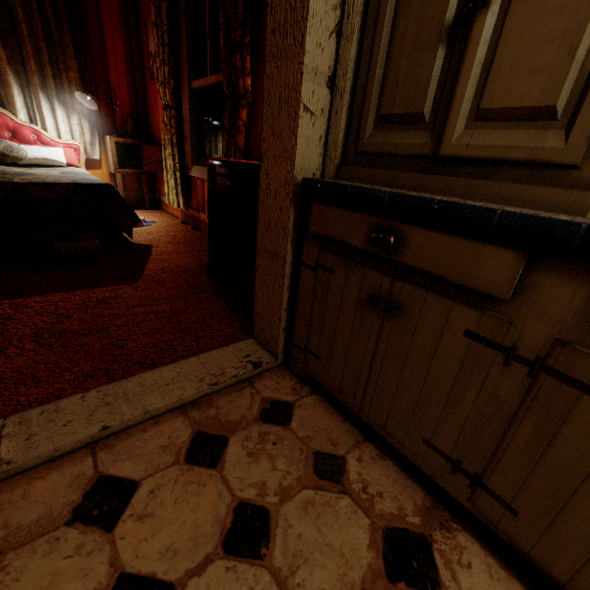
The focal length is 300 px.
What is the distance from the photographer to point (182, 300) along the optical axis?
6.03 ft

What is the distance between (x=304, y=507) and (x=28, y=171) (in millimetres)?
3778

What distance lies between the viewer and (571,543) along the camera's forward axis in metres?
0.59

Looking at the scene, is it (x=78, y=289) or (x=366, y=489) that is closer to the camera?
(x=366, y=489)

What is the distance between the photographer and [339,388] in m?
1.07

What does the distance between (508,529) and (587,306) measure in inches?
21.9

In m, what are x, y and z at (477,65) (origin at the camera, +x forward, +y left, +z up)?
(0.69, -0.43, 0.54)

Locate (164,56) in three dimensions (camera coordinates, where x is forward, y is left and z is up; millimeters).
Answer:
(2895, 1280, 2338)

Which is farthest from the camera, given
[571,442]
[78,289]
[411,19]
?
[78,289]

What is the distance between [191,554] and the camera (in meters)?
0.69

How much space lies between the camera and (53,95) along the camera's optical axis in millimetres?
3439

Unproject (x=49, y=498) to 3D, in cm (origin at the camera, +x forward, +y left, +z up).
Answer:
(77, 64, -53)

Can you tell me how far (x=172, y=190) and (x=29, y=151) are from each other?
1530mm

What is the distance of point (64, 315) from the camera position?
1561 millimetres

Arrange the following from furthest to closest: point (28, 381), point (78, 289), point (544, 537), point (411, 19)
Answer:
point (78, 289) > point (28, 381) > point (411, 19) > point (544, 537)

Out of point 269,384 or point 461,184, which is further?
point 269,384

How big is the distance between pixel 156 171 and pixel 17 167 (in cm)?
156

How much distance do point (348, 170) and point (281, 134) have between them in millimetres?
262

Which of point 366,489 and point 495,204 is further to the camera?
point 366,489

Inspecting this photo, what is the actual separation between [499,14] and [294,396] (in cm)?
124

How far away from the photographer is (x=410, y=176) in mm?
864

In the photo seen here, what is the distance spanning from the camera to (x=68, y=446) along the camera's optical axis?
0.88m

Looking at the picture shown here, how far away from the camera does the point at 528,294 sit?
1.92 ft
